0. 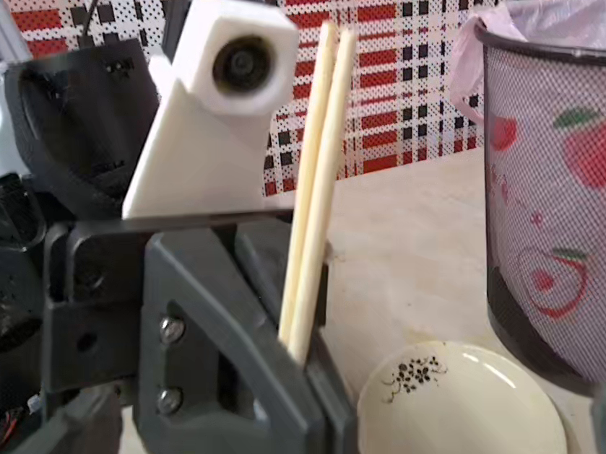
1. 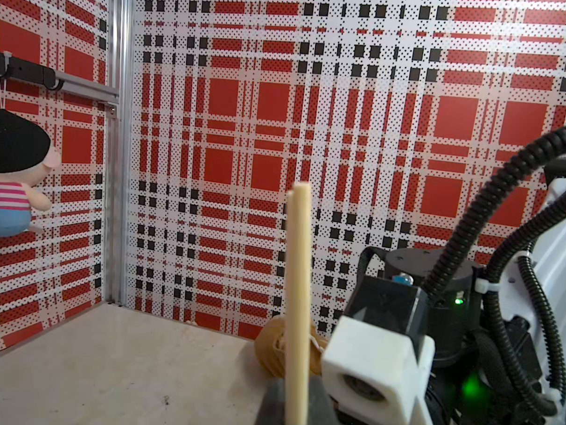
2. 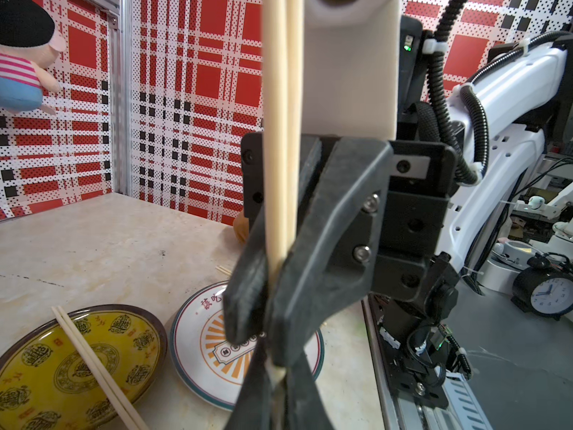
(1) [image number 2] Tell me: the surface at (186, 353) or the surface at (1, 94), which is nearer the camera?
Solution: the surface at (186, 353)
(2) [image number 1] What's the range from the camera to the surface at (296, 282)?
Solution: 0.068m
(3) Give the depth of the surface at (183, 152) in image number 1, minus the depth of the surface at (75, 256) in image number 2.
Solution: 0.331m
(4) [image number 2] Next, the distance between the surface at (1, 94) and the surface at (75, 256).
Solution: 0.273m
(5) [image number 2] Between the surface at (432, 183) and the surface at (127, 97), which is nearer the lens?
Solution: the surface at (432, 183)
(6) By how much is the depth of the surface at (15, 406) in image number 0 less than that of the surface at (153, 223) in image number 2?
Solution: 0.126m
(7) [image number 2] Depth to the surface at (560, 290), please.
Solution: 0.544m
